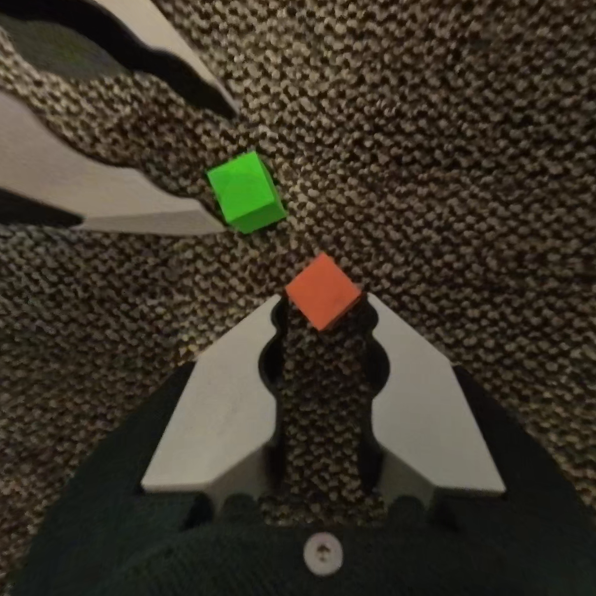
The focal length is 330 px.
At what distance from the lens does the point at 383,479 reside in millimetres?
69

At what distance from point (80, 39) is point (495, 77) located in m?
0.177

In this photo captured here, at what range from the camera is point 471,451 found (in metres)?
0.064

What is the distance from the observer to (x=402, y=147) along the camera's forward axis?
0.569 ft

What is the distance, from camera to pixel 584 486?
0.149 meters

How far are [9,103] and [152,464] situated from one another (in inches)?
4.01

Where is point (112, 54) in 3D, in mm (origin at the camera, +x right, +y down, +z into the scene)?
(-65, -85, 133)

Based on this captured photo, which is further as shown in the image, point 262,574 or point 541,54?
point 541,54

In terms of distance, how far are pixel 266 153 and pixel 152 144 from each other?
2.53 inches

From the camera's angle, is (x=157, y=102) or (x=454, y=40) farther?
(x=157, y=102)

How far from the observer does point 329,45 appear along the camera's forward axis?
18.2 cm

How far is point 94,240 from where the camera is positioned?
20.3cm

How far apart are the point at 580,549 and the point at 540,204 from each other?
0.529ft

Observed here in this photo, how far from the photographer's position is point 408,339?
99 mm

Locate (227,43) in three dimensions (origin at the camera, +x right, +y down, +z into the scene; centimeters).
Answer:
(-3.5, -13.3, 19.2)

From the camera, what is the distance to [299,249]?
0.596 ft

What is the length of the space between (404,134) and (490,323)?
107 millimetres

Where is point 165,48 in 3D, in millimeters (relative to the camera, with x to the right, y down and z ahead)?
(-45, -87, 130)

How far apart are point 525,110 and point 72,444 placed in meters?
0.306

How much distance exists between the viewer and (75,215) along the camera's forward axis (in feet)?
0.369
